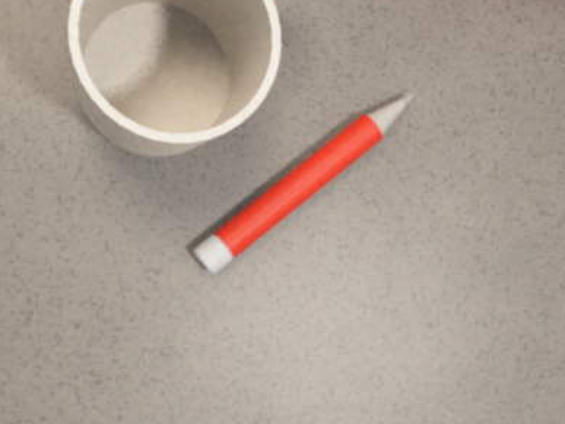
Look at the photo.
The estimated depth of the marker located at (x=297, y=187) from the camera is 0.41 m.
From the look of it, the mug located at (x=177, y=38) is 0.40 m from the camera.
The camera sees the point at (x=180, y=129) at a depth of 0.40 m.
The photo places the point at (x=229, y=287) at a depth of 0.41 m.
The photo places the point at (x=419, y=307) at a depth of 0.44 m.
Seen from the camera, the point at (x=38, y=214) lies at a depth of 0.39 m.
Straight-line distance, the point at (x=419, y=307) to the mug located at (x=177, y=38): 0.18 m.
